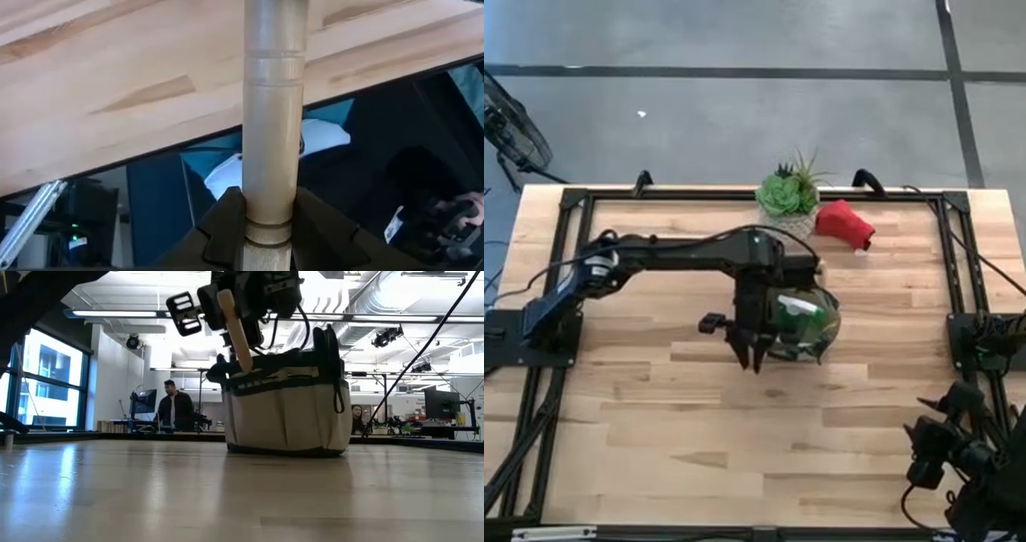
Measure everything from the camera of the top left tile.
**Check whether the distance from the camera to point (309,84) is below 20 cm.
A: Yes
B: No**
B

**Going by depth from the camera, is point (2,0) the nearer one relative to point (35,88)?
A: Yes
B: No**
A

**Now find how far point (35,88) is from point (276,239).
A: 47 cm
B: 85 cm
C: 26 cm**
C

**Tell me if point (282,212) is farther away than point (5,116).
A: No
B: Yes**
A

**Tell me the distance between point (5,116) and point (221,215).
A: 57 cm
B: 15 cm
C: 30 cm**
C

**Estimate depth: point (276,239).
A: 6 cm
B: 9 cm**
B

